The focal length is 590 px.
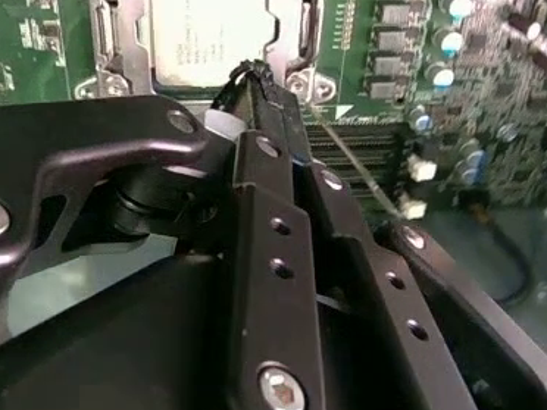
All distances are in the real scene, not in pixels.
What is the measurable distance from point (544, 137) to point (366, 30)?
0.324 ft

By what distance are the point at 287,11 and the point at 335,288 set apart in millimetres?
129

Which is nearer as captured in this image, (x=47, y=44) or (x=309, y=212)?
(x=309, y=212)

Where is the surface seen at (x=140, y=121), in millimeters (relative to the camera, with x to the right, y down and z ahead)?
(-25, -15, 105)

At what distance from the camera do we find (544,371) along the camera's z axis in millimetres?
106

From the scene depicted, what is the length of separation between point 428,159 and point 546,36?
2.59 inches

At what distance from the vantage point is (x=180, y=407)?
0.068 meters

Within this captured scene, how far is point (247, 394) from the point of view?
0.064m

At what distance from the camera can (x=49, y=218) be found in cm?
9.6

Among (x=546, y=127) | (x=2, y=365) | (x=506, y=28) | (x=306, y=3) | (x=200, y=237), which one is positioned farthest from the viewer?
(x=546, y=127)

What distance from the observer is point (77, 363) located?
0.066 m

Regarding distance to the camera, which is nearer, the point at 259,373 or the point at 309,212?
the point at 259,373

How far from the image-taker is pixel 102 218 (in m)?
0.110

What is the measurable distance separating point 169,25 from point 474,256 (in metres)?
0.159

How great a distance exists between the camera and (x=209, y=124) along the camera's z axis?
0.433 ft

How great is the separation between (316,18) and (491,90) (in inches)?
3.36

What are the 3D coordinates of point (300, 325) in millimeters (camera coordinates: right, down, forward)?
(3, 15, 78)

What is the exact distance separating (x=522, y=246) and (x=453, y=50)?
94 mm

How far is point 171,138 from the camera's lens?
10.6cm

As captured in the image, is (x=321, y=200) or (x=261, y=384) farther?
(x=321, y=200)

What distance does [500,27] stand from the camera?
0.228m

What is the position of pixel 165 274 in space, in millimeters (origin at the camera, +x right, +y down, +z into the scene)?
(-16, 10, 85)

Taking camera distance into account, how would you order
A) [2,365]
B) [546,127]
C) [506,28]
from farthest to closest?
[546,127], [506,28], [2,365]
